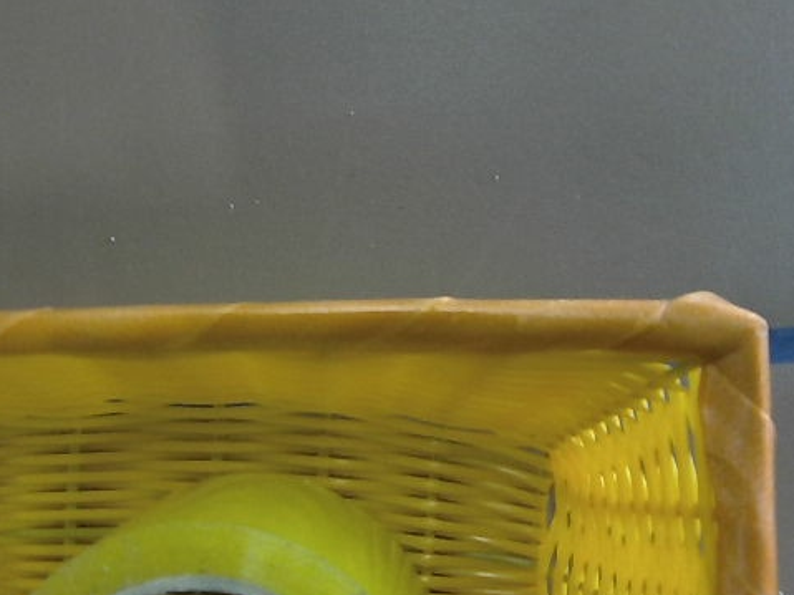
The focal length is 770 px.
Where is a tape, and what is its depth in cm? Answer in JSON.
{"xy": [269, 539], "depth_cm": 17.0}
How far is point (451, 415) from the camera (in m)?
0.207
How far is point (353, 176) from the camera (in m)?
0.232
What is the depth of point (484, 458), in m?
0.216
